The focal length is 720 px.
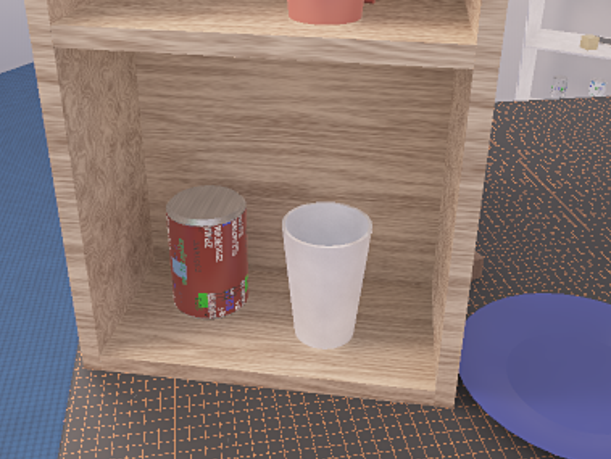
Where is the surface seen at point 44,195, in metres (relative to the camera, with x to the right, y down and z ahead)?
(-0.953, -0.125, 2.614)

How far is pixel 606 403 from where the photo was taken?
623mm

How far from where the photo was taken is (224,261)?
661 millimetres

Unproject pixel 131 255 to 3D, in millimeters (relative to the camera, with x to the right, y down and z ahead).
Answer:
(-170, 25, 703)

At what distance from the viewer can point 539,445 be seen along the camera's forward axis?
566mm

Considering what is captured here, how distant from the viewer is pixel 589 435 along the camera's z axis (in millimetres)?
590

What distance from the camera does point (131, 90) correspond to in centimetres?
66.0

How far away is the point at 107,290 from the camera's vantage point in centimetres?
65.1

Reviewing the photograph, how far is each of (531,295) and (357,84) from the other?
28.1cm

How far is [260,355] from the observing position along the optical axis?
25.66 inches

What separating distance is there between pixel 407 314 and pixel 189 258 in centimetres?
21.6

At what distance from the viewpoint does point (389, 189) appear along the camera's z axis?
0.694 metres

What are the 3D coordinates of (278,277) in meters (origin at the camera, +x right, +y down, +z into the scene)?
(-0.029, 0.050, 0.754)

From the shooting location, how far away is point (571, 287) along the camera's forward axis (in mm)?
774
